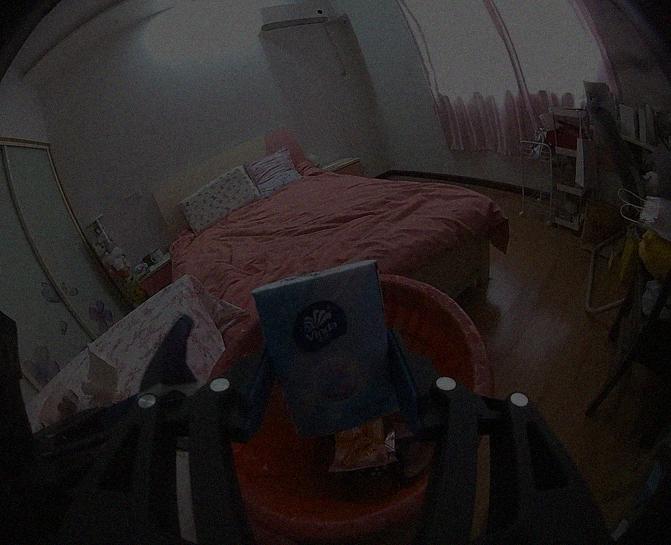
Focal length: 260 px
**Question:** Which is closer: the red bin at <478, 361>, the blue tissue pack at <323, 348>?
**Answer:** the blue tissue pack

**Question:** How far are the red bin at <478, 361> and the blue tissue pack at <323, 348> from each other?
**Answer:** 14 centimetres

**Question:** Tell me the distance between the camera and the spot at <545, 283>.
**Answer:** 99 centimetres

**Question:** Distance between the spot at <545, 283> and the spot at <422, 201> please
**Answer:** 80 centimetres

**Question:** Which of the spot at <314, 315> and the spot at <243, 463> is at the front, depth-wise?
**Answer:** the spot at <314, 315>

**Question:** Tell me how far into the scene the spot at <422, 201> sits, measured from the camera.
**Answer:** 102 centimetres

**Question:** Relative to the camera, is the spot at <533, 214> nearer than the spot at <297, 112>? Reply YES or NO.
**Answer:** YES

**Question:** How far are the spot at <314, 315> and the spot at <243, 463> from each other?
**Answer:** 20 centimetres

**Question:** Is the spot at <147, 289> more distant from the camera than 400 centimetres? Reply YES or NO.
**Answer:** NO

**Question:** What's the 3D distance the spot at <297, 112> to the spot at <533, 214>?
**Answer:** 241 centimetres

